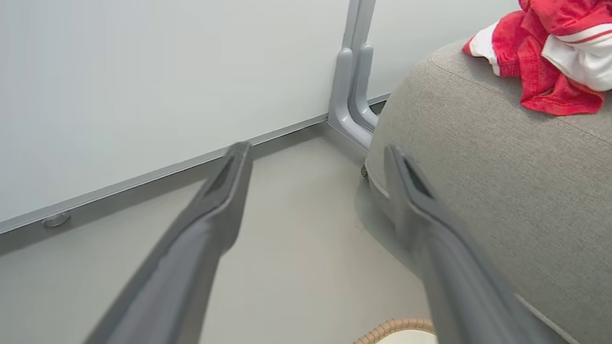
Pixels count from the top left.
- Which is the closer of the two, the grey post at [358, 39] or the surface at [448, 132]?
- Should be the surface at [448, 132].
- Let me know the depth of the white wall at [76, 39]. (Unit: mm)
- That's 357 millimetres.
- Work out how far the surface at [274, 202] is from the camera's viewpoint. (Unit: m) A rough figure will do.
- Maybe 0.60 metres.
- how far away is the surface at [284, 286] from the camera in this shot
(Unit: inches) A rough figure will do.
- 19 inches.
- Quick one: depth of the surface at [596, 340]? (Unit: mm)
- The depth is 337 millimetres.
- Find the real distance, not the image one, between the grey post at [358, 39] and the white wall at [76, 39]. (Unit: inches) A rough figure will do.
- Best guess: 19 inches.
